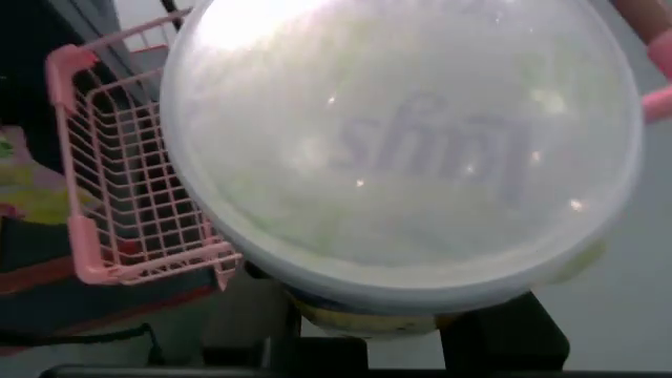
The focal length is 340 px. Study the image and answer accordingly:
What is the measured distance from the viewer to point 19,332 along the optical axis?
92.6 cm

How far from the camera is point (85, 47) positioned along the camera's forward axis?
0.448m

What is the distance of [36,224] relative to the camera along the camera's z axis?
57.0 centimetres

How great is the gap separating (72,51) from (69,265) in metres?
0.351

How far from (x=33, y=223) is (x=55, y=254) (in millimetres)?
67

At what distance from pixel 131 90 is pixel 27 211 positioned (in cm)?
24.3

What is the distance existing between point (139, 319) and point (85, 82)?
0.776 metres

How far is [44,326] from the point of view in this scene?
3.068ft

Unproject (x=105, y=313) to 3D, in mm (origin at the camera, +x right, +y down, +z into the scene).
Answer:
(-638, 347, 968)

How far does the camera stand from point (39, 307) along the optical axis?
0.922m

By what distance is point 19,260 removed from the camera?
1.823 ft

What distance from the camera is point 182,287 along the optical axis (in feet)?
3.277

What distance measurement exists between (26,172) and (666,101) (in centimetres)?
70.4

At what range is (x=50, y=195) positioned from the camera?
50.5cm

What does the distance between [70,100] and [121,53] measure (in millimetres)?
116

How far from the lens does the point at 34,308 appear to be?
919 millimetres

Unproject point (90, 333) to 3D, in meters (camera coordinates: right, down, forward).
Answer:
(-0.681, 0.404, 0.971)

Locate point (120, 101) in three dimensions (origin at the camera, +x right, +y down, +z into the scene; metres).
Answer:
(-0.313, -0.131, 0.506)
